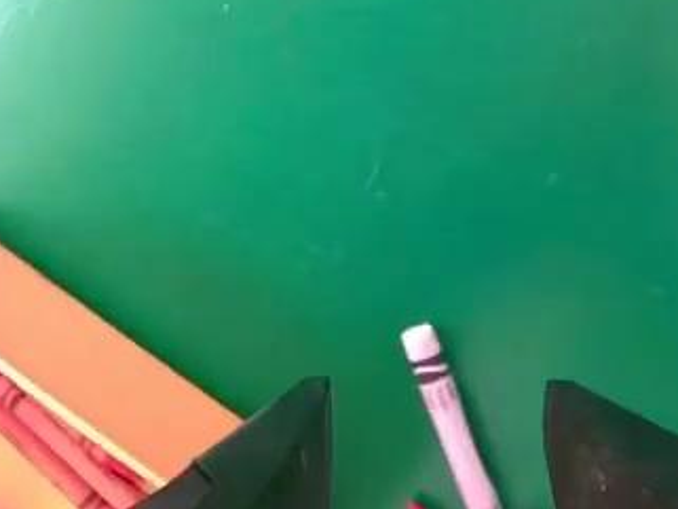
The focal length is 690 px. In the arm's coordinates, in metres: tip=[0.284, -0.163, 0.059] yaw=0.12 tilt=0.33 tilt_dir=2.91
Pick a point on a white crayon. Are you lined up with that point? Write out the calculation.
White crayon: pixel (421, 338)
Where the gripper would land: (501, 303)
Error right in the image ≈ -0.020 m
Error up in the image ≈ -0.011 m
Image right, in the arm's axes = (cos(yaw), sin(yaw)) = (cos(0.12), sin(0.12)) = (0.993, 0.120)
Image up, in the arm's axes = (-sin(yaw), cos(yaw)) = (-0.120, 0.993)
Move = error right × image right + error up × image up = -0.020 × (0.993, 0.120) + (-0.011) × (-0.120, 0.993) = (-0.019, -0.013) m
Goal = tip + move = (0.284, -0.163) + (-0.019, -0.013) = (0.265, -0.176) m
Length of the move = √((-0.019)² + (-0.013)²) = 0.023 m
Lined up (within 0.02 m)? 0.023 ≥ 0.02, so no
